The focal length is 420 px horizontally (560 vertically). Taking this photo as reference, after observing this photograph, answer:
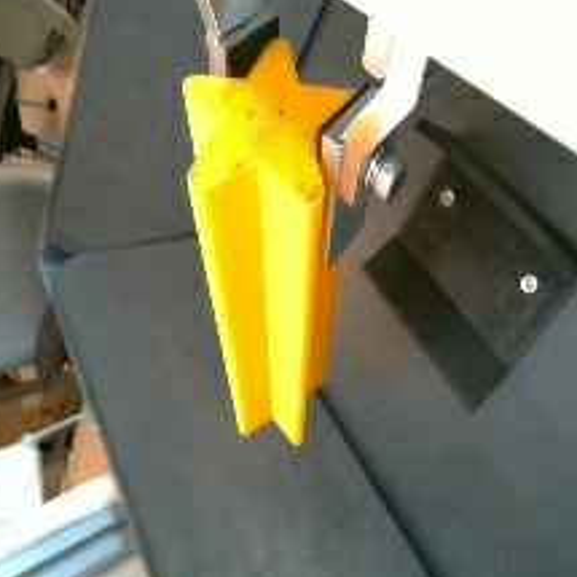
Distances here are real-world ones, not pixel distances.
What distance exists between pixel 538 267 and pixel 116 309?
429 mm

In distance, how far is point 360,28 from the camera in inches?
15.05

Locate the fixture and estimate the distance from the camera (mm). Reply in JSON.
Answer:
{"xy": [473, 277], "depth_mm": 330}

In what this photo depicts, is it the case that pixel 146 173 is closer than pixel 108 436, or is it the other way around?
pixel 108 436

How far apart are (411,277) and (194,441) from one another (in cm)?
24.7

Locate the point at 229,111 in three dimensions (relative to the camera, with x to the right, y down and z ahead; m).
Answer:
(-0.018, -0.040, 0.123)

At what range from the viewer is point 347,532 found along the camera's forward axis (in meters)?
0.385

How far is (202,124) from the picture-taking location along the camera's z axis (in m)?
0.129

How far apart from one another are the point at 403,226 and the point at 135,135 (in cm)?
30.5

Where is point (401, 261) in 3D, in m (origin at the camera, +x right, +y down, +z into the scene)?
(0.095, -0.017, 0.357)

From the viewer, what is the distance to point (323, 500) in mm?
397

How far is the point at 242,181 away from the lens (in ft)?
0.371

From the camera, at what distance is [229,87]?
12.9cm

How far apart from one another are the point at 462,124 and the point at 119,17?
339mm

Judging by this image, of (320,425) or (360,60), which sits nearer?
(360,60)

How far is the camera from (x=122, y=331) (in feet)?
1.586

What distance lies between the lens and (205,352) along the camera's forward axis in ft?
1.517

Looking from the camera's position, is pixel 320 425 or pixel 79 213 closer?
pixel 320 425
